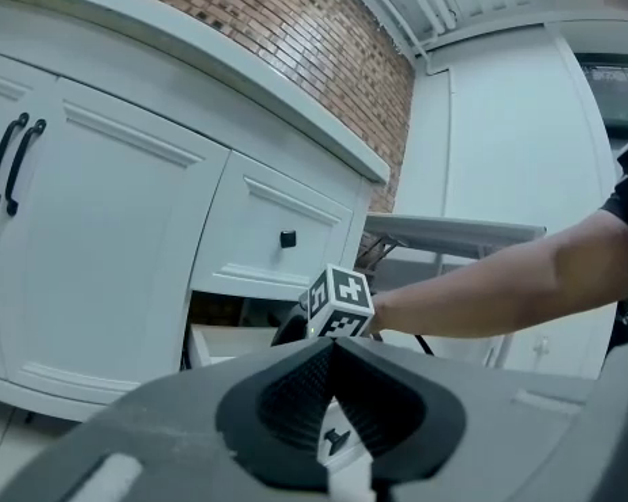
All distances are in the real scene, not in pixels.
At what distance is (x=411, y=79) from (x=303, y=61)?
3.637 feet

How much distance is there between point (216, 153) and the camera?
0.271m

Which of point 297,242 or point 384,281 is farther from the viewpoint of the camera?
point 384,281

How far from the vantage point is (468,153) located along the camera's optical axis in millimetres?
952

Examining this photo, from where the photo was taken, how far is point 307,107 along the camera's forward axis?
30.6 centimetres

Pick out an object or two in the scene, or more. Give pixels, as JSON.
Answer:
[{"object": "vanity", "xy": [117, 205]}]

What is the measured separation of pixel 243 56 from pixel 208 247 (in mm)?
299

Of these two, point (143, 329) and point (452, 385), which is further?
point (143, 329)

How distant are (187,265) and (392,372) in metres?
0.303

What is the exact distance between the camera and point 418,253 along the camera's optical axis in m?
1.094

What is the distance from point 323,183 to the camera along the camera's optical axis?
39.9 cm

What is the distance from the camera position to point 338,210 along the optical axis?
0.431 meters

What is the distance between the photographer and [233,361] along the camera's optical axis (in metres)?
0.077

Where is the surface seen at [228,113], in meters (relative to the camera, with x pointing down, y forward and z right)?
(-0.213, 0.267, -0.137)

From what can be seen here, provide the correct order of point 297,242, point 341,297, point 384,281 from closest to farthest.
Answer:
point 341,297
point 297,242
point 384,281

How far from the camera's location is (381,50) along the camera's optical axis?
98.7 centimetres

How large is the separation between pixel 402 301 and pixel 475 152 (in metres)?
1.240

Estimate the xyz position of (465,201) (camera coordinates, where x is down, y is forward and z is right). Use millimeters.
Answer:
(-263, 956, 848)
